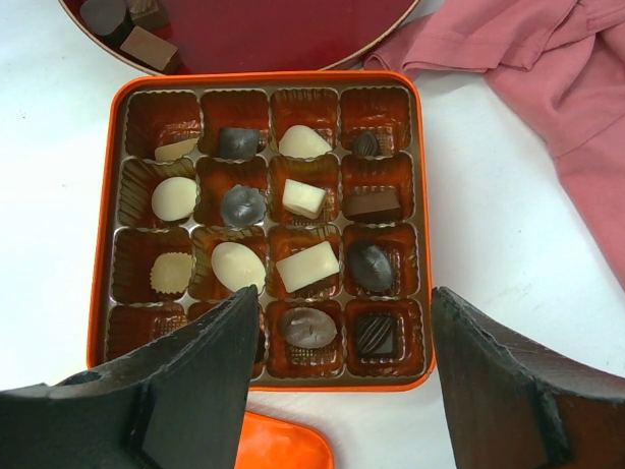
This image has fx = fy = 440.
Query: Please report the distance between the lens and the round dark-red plate seen at [234, 36]. Use cm. Just the number.
Result: 32.3
Query: Gripper aimed at the round dark-red plate seen at [234, 36], within 4.1 cm?
Result: no
Query: How far does the arm still need to advance before the fingertips are even with the orange gridded tin seen at [171, 109] in cm? Just the number.
Result: 16.2
Query: how much do we shift the wrist sideways to center the fingers on the orange gridded tin seen at [171, 109]
Use cm.
Result: left by 11.1
